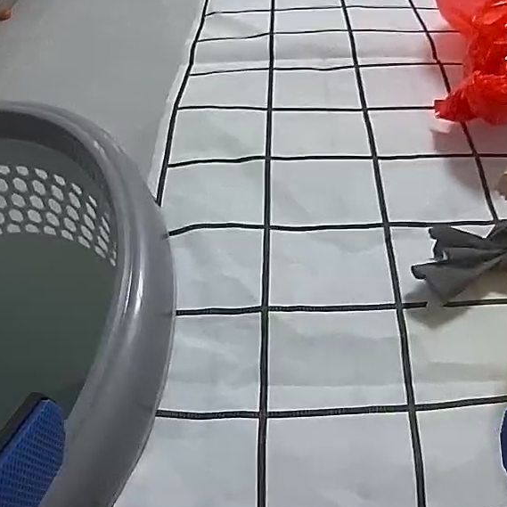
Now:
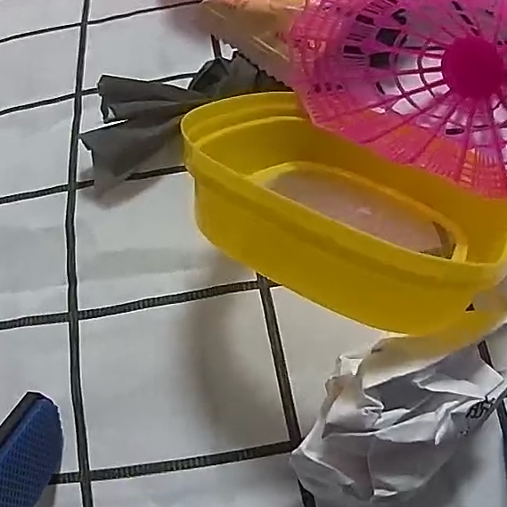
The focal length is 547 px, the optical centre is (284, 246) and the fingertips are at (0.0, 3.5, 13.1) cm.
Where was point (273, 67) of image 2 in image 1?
out of view
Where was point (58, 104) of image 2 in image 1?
[370, 230]
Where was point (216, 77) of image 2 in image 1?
out of view
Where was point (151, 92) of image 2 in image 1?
[467, 240]
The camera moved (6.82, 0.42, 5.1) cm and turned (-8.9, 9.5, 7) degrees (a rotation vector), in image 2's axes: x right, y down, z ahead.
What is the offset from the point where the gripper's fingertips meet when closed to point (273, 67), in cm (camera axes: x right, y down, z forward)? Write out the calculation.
In image 1: out of view, so can't triangulate
Estimated depth: about 13.9 cm
Right of the camera: about -0.3 cm
Down from the camera: about -4.7 cm
From the fingertips = (right, down, depth) - fingertips = (-0.3, -4.7, 13.9) - (0.0, 3.5, 13.1) = (-0.3, -8.2, 0.8) cm
If I closed now, would that point be between the fingertips? no
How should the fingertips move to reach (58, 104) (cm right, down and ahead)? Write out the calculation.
In image 1: (370, 230)
Lens distortion: too large to triangulate
Estimated depth: about 16.1 cm
Right of the camera: about -7.3 cm
Down from the camera: about -4.5 cm
From the fingertips = (right, down, depth) - fingertips = (-7.3, -4.5, 16.1) - (0.0, 3.5, 13.1) = (-7.3, -8.0, 3.0) cm
If I closed now, would that point be between the fingertips? no
